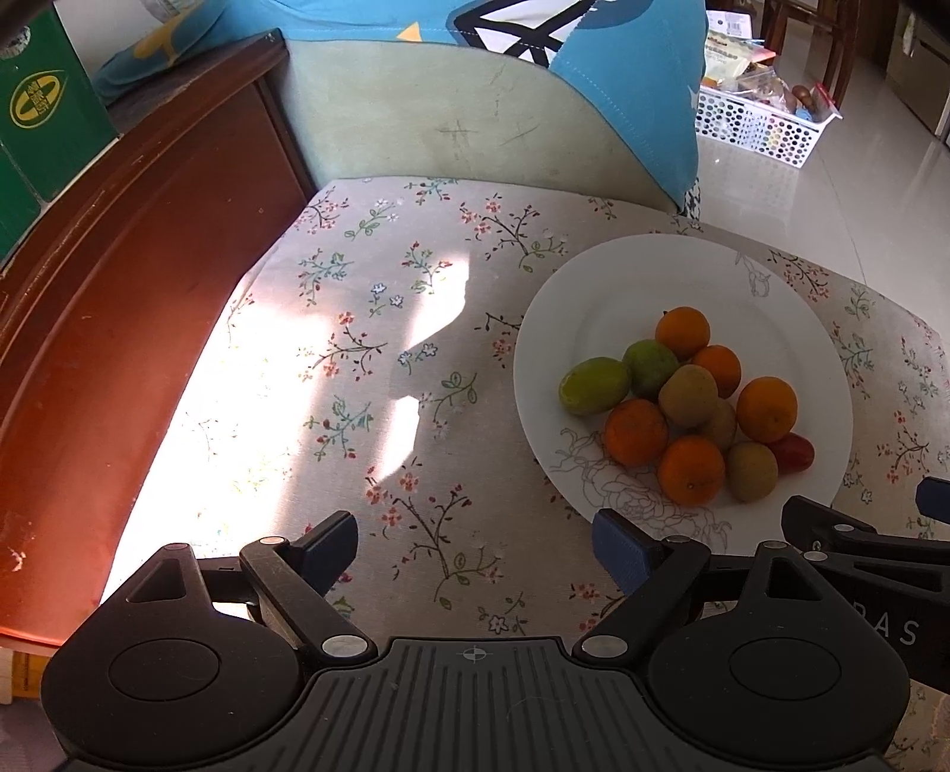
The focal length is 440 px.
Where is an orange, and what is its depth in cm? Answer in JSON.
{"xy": [635, 432], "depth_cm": 19.3}
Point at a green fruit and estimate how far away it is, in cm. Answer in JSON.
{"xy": [598, 384], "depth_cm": 20.2}
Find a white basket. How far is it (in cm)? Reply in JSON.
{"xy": [730, 119], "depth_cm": 79.4}
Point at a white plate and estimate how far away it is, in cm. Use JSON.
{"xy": [608, 296], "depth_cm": 24.9}
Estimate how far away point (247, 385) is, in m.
0.27
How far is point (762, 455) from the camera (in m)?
0.18
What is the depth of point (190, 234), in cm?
24.5
